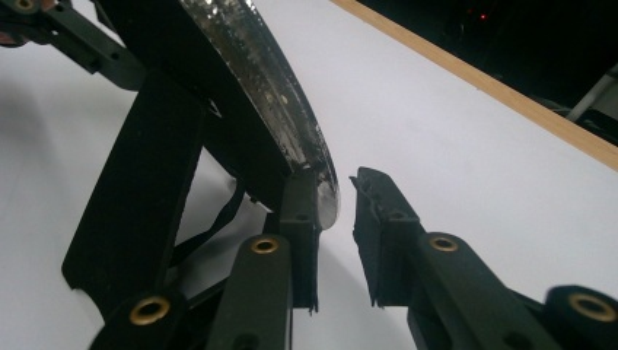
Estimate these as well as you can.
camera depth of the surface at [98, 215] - 6 inches
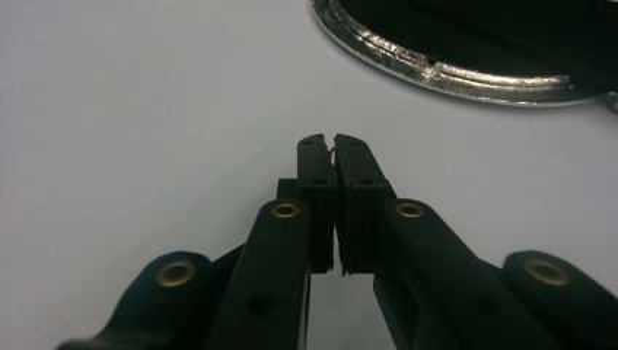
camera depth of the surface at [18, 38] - 7 inches
